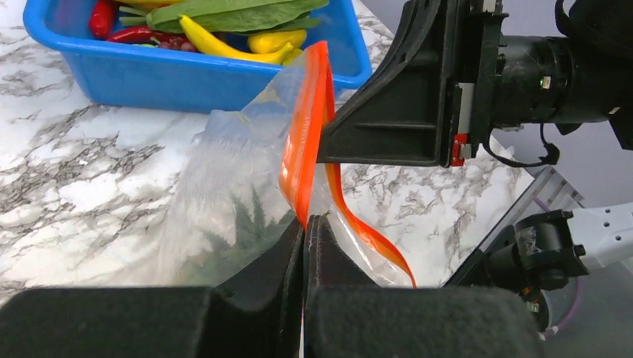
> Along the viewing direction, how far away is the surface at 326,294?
The camera's distance to the surface at 326,294 comes out to 3.4cm.
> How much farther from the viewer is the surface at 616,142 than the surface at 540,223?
With the surface at 540,223 set to zero depth, the surface at 616,142 sits at 17.0cm.
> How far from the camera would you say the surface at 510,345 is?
The estimated depth of the surface at 510,345 from the camera is 3.0cm.
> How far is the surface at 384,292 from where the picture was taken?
In camera coordinates, the surface at 384,292 has a depth of 3.4cm.
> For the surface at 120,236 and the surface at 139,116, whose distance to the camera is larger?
Of the surface at 120,236 and the surface at 139,116, the one farther from the camera is the surface at 139,116.
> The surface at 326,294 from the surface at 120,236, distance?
Between the surface at 326,294 and the surface at 120,236, the distance is 43.9cm.
